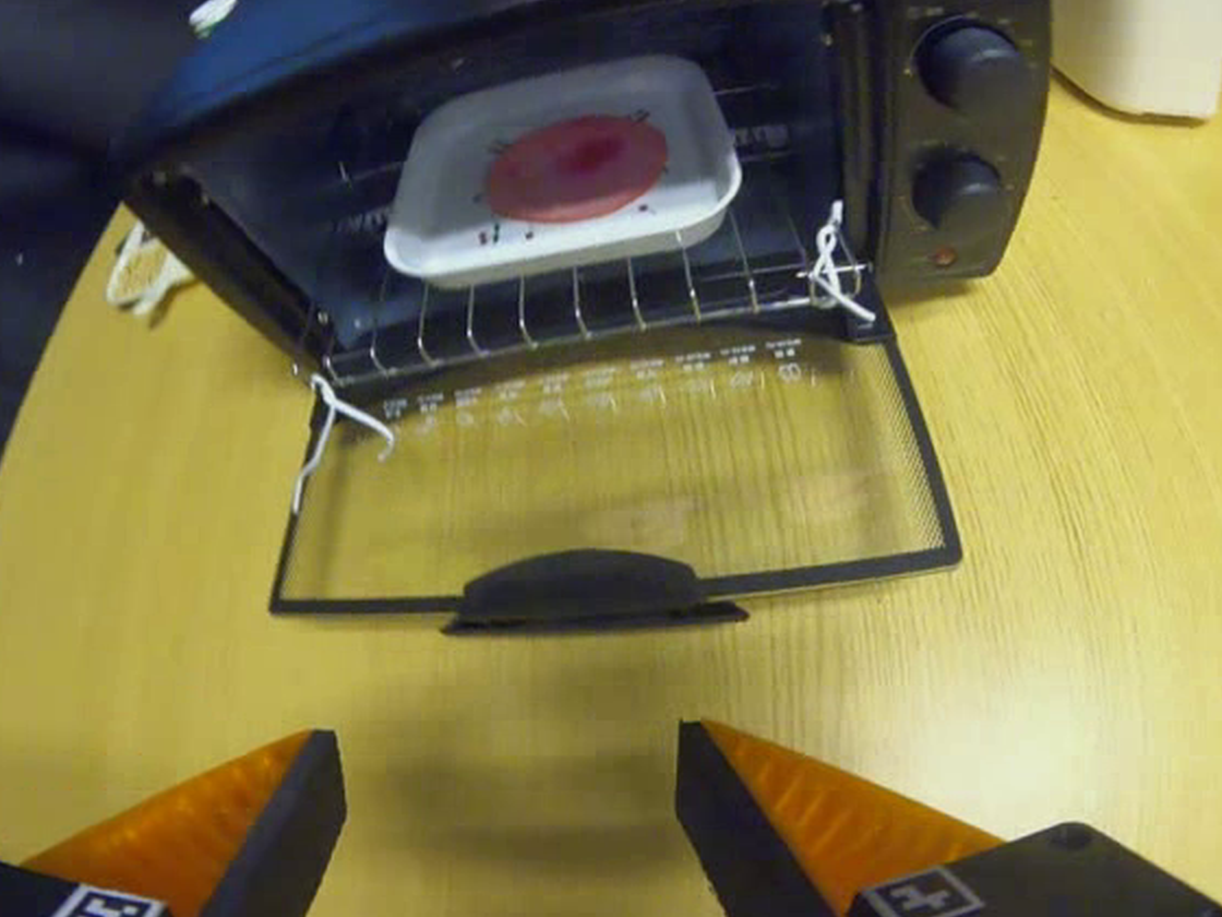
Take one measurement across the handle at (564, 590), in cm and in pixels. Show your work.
Actual span ≈ 9.8 cm
Edges: (462, 593), (706, 586)
Apparent span = √((706 − 462)² + (593 − 586)²) = 244 px
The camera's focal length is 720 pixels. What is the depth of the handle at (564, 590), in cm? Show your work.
Depth = focal length × actual span ÷ apparent span = 720 × 9.8 ÷ 244 = 28.9 cm
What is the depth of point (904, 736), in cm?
21.5
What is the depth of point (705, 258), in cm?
27.9
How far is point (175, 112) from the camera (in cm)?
22.4
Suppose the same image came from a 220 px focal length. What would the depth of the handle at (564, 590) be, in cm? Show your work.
Depth = focal length × actual span ÷ apparent span = 220 × 9.8 ÷ 244 = 8.8 cm
